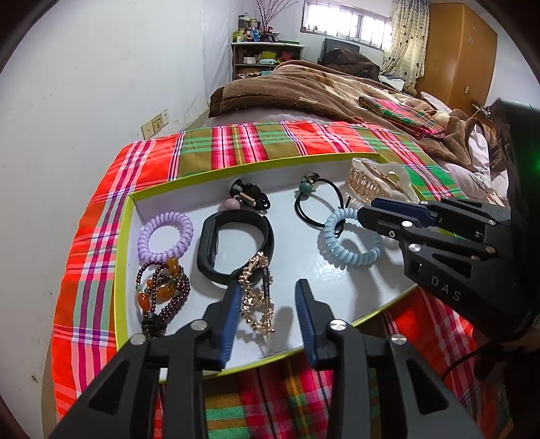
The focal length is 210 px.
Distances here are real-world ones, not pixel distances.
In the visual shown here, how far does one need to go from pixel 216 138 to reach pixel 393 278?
270 millimetres

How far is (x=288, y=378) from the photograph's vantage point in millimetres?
106

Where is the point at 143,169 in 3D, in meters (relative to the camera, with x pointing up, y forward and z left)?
(0.079, 0.221, 0.156)

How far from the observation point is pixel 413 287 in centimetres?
12.1

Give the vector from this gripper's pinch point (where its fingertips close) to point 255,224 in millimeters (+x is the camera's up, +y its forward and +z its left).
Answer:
(41, 38, 8)

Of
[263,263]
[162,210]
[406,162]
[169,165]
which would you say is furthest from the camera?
[406,162]

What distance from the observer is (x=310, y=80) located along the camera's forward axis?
571 millimetres

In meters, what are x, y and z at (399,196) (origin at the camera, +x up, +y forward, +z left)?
(0.031, 0.153, -0.116)

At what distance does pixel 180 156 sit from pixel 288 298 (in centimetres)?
21.2

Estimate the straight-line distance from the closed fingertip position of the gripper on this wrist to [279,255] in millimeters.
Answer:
33

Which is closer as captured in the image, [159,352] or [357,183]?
[159,352]

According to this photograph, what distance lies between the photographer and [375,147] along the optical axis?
11.48 inches

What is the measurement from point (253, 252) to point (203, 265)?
41 mm

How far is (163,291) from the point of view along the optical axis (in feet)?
0.41

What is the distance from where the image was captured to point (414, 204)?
131 mm

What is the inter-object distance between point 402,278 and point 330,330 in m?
0.12

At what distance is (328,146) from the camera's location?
10.07 inches

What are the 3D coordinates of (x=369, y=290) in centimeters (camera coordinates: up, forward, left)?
(-4.4, 14.0, -7.8)

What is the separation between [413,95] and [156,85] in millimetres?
2478

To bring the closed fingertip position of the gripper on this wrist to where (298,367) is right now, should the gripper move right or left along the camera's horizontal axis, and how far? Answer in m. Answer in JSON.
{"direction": "right", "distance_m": 0.020}

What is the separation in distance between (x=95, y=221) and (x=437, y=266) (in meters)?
0.29

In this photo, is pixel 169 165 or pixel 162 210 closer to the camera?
pixel 162 210

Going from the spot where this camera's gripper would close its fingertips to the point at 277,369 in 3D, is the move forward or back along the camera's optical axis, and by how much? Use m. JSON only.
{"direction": "back", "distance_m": 0.022}

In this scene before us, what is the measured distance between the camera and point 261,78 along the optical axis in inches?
17.36

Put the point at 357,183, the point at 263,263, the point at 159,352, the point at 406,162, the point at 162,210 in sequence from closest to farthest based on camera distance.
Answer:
the point at 159,352, the point at 263,263, the point at 162,210, the point at 357,183, the point at 406,162

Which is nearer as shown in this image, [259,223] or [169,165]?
[259,223]

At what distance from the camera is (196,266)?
0.485ft
